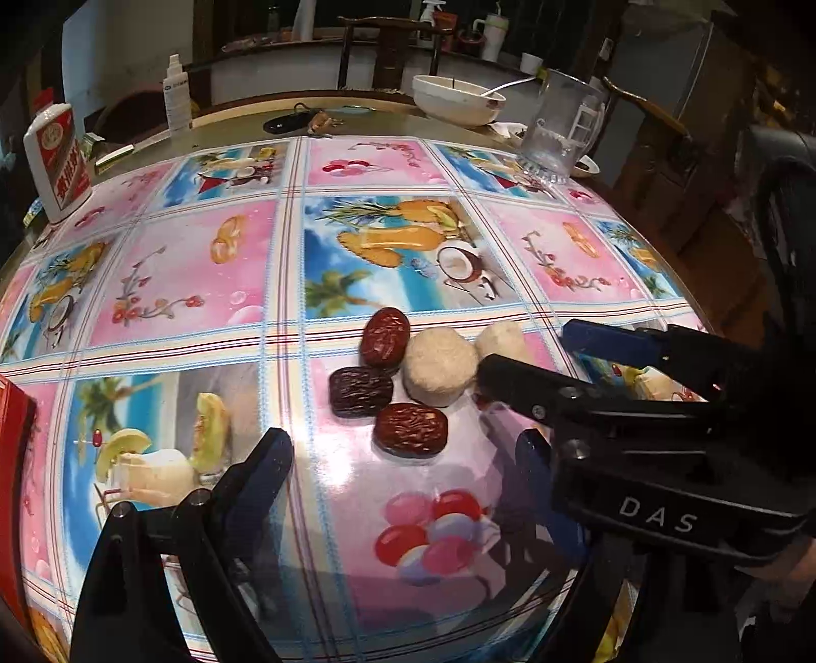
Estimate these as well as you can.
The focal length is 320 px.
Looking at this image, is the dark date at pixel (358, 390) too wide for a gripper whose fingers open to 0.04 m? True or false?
False

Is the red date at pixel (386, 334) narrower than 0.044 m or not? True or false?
True

